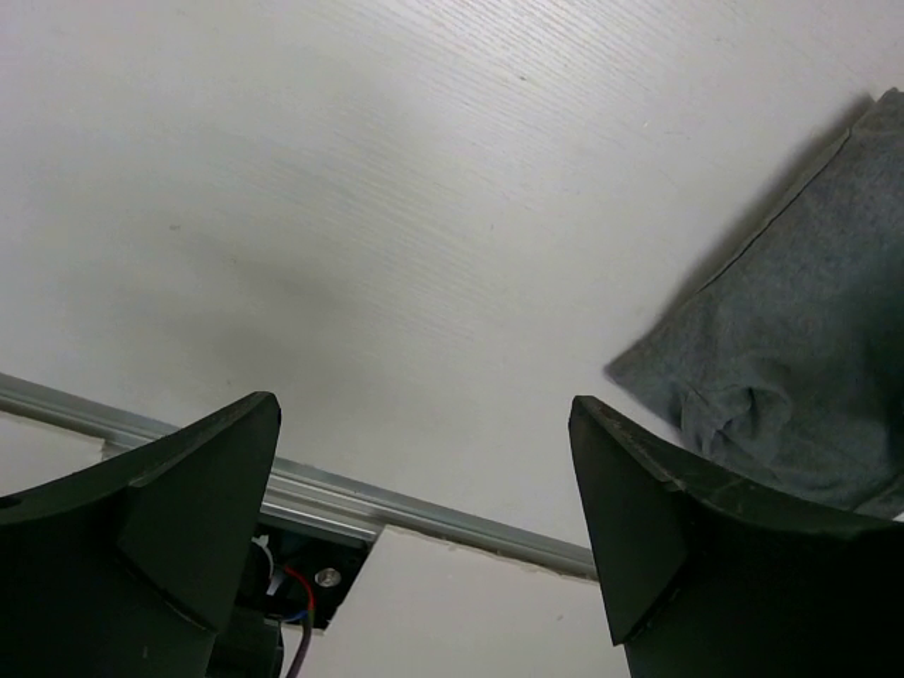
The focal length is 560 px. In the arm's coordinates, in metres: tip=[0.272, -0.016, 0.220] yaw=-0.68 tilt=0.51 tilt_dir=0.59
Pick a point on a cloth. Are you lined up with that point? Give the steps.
Cloth: pixel (777, 367)
Spot straight below the gripper: (379, 239)
Offset right in the image ≈ 0.260 m
Offset up in the image ≈ -0.086 m
Image right, in the arm's axes = (cos(yaw), sin(yaw)) = (cos(-0.68), sin(-0.68)) = (0.778, -0.629)
Image up, in the arm's axes = (-sin(yaw), cos(yaw)) = (0.629, 0.778)
Move = offset right * image right + offset up * image up = 0.260 * (0.778, -0.629) + (-0.086) * (0.629, 0.778) = (0.148, -0.230) m
New position = tip + move = (0.272, -0.016) + (0.148, -0.230) = (0.420, -0.246) m
Distance to move = sqrt(0.148^2 + (-0.230)^2) = 0.274 m
Lined up (within 0.02 m)? 0.274 >= 0.02, so no
